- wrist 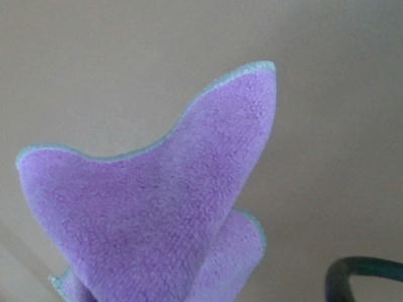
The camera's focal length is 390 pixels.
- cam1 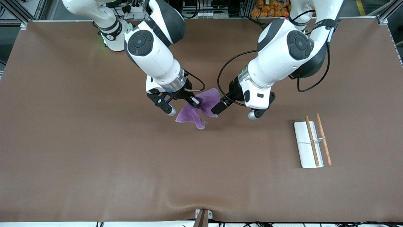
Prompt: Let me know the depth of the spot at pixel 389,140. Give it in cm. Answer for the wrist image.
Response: 41.4 centimeters

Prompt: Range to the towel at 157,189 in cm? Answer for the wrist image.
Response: 15.5 centimeters

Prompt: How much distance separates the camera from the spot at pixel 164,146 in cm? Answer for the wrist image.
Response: 16.9 centimeters

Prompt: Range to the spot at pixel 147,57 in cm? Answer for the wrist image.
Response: 45.1 centimeters

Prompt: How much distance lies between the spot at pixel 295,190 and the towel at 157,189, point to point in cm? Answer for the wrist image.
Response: 32.1 centimeters

